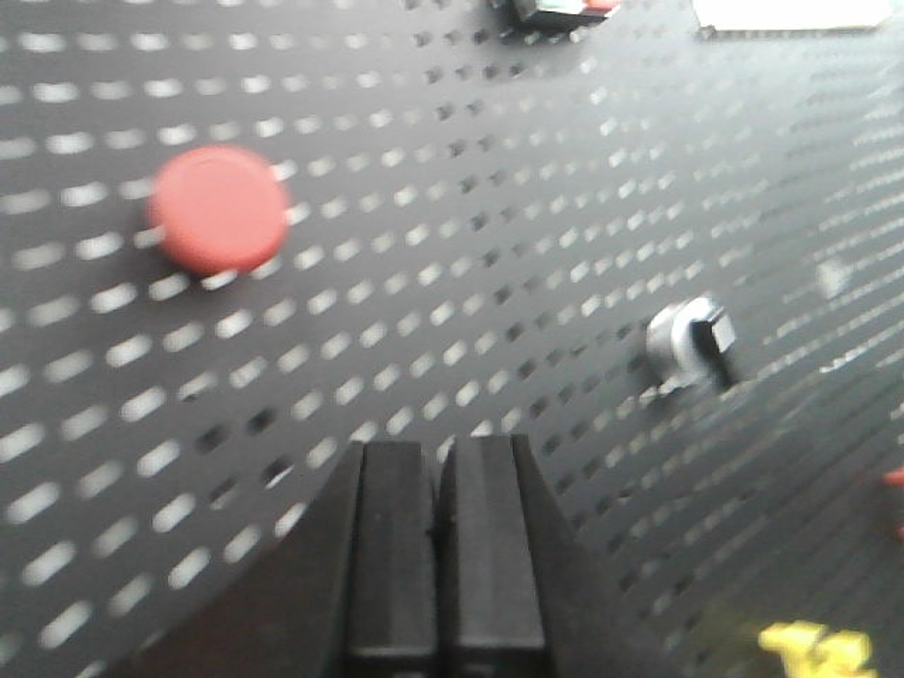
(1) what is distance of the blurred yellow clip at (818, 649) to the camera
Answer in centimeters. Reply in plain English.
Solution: From the look of it, the blurred yellow clip at (818, 649) is 30cm from the camera.
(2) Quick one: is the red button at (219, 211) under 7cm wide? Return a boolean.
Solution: True
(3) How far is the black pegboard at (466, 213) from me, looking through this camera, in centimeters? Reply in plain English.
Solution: From the viewpoint of this photo, the black pegboard at (466, 213) is 28cm away.
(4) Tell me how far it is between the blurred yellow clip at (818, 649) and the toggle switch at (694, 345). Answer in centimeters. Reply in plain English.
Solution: Between the blurred yellow clip at (818, 649) and the toggle switch at (694, 345), the distance is 14cm.
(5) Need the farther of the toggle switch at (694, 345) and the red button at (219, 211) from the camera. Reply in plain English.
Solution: Of the two, the toggle switch at (694, 345) and the red button at (219, 211), the farther is the toggle switch.
